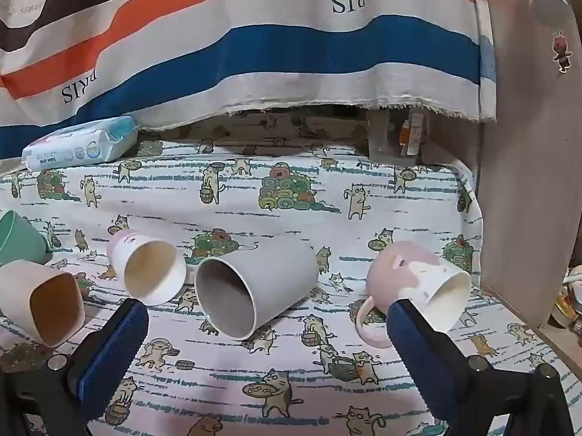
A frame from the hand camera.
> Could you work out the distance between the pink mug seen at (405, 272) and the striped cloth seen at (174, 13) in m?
0.458 m
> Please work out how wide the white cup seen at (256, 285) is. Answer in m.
0.066 m
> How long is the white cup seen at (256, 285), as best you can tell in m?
0.129 m
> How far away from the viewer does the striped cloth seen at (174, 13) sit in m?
0.339 m
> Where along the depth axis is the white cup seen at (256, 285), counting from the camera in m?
0.235 m
